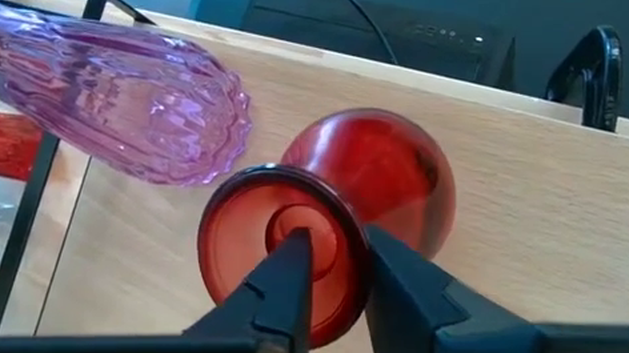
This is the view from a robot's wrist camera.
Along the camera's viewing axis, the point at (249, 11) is 79.7 centimeters out.
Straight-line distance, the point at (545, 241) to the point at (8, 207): 49.2 centimeters.
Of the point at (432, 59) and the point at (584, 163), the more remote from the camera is the point at (432, 59).
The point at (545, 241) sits 17.7 centimeters from the camera.
